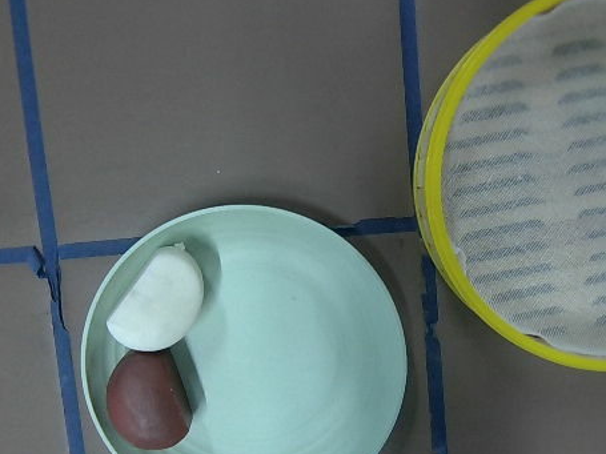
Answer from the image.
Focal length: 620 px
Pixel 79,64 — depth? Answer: 0.408 m.
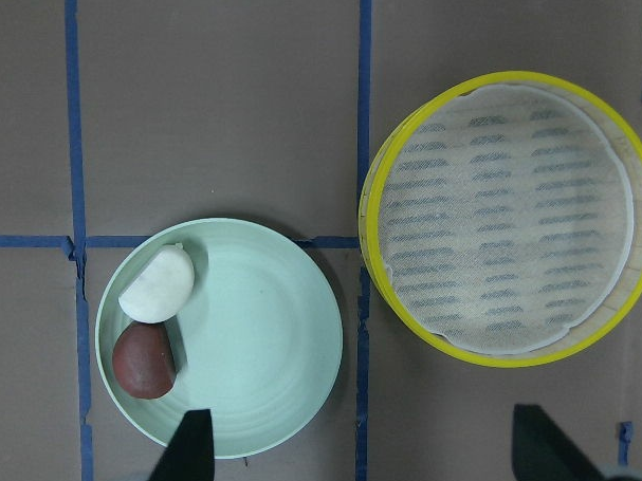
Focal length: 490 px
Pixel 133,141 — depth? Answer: 0.416 m.
